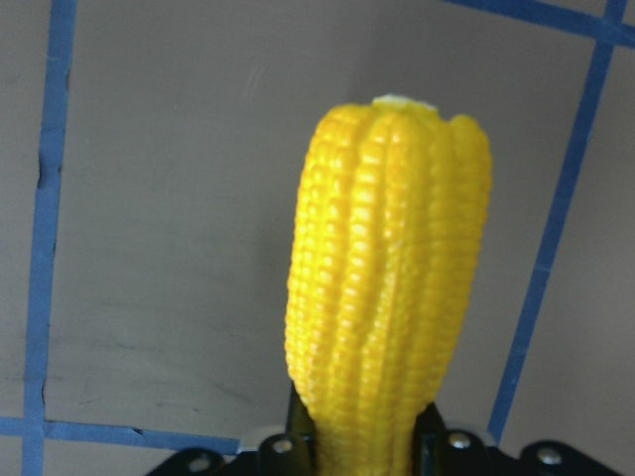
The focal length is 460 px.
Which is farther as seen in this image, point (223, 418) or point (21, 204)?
point (223, 418)

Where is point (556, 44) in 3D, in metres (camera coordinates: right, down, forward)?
(0.109, -0.090, 0.213)

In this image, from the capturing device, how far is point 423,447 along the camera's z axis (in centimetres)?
12.2

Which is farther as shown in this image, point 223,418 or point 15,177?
point 223,418

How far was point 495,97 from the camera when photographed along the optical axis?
0.707 feet

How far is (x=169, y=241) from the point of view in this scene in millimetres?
216

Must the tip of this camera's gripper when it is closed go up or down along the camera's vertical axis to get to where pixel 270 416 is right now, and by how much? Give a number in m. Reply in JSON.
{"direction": "down", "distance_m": 0.035}

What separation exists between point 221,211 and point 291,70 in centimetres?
7.1

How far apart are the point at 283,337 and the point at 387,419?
0.381 feet

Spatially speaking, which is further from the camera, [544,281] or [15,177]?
[544,281]

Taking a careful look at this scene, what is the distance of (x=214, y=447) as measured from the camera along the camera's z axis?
241mm

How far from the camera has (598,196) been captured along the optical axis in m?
0.231

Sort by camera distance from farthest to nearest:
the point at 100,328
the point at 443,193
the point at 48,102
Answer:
the point at 100,328 > the point at 48,102 > the point at 443,193

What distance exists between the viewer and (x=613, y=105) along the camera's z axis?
222 millimetres

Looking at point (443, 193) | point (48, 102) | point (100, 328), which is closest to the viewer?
point (443, 193)

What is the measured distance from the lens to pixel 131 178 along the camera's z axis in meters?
0.208

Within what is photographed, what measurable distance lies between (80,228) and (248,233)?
0.076 meters

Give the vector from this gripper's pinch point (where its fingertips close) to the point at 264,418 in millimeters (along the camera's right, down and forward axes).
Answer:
(-42, 37, 79)

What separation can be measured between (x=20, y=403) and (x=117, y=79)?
16.4cm

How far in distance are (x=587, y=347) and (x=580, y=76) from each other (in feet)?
0.466

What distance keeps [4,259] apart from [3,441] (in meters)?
0.096

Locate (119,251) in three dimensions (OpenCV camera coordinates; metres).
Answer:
(-0.094, 0.007, 0.214)

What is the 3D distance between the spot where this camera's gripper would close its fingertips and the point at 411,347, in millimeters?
49

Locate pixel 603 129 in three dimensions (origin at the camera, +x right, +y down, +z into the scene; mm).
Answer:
(138, -53, 224)

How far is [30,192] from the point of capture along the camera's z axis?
205 millimetres

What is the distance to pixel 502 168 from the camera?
22.3cm

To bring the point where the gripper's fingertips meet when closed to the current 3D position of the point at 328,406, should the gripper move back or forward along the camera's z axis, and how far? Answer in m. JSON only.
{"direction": "back", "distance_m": 0.033}
